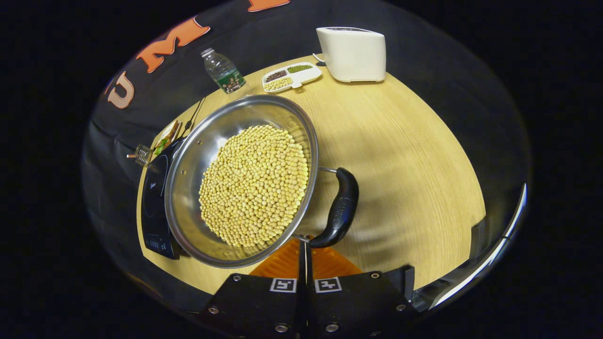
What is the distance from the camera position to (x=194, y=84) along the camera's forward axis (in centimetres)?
40.0

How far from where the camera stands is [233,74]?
0.246 metres
